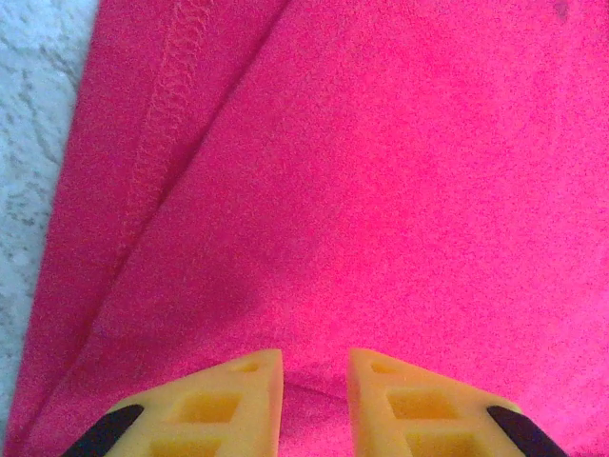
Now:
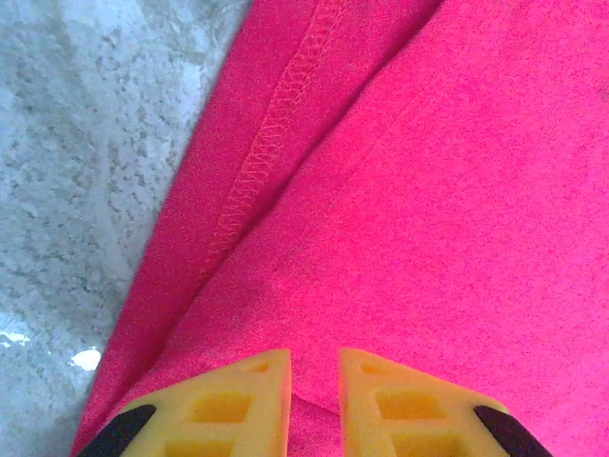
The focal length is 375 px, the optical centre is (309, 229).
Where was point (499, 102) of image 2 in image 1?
[433, 33]
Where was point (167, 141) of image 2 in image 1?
[17, 71]
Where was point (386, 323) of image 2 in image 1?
[330, 289]
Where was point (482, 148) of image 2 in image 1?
[420, 86]
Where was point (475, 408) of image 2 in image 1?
on the gripper
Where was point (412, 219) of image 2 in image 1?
[346, 168]
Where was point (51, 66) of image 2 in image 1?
out of view
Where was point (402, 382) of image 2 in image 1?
on the gripper
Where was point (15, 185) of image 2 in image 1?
out of view
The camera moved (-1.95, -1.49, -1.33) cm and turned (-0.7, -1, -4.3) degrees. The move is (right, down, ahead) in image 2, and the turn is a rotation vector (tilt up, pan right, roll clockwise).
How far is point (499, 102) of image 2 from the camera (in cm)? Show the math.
Same point in image 1: (433, 33)
Lens distortion: small
Without the rotation = (433, 33) rotated by (0.7, 1, 4.3) degrees = (456, 36)
Parallax in y = 36 - 102 = -66 px
Pixels from centre = 36 - 229 = -193 px
Depth = (focal length * move down - pixels from centre * move ahead) / parallax = (375 * (-1.49) - (-193) * (-1.33)) / (-66) = (-558.75 - 256.69) / (-66) = -815.44 / (-66) = 12.4 cm
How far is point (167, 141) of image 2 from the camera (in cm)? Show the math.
Same point in image 1: (17, 71)
Lens distortion: small
Without the rotation = (17, 71) rotated by (0.7, 1, 4.3) degrees = (38, 47)
Parallax in x = 38 - 167 = -129 px
Pixels from centre = 38 - 309 = -271 px
Depth = (focal length * move right - pixels from centre * move ahead) / parallax = (375 * (-1.95) - (-271) * (-1.33)) / (-129) = (-731.25 - 360.43) / (-129) = -1091.68 / (-129) = 8.5 cm
